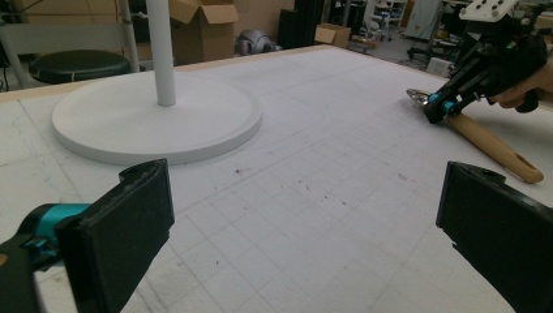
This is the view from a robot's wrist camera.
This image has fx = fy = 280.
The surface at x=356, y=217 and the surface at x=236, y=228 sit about 88 millimetres from each other.
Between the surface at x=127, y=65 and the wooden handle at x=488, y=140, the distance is 1193 millimetres.
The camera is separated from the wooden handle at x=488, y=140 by 307 millimetres.
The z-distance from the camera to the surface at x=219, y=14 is 1890 millimetres.
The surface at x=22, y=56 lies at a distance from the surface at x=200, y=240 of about 2040 millimetres.
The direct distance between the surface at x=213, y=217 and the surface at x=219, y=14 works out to 1992 millimetres.
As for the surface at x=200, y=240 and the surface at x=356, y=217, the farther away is the surface at x=356, y=217.
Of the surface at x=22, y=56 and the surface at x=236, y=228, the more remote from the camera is the surface at x=22, y=56.
